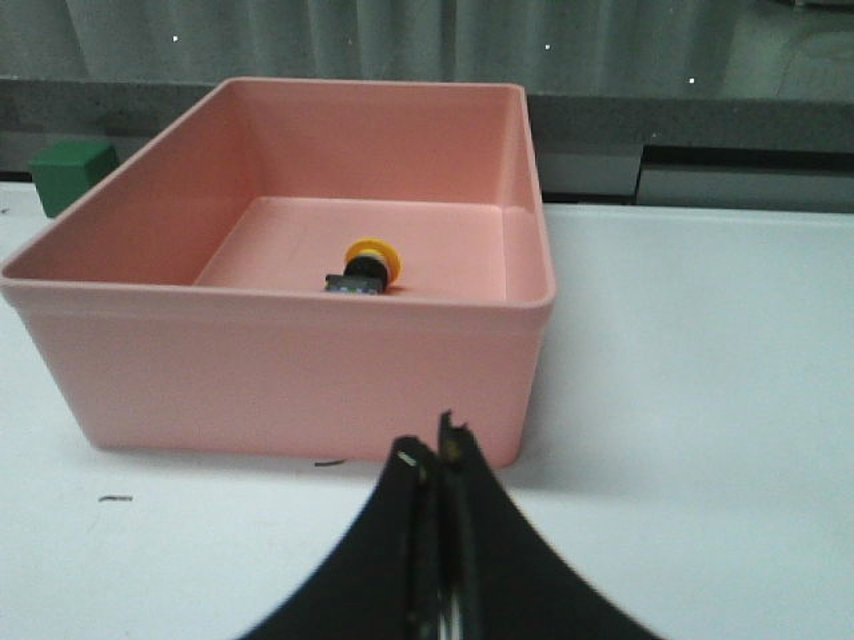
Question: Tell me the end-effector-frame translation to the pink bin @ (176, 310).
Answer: 10.6 centimeters to the left, 2.7 centimeters down, 15.7 centimeters forward

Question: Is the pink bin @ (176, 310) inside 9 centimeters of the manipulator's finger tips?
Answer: no

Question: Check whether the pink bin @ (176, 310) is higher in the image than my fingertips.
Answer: yes

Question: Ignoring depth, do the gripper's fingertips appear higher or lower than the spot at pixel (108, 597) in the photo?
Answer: higher

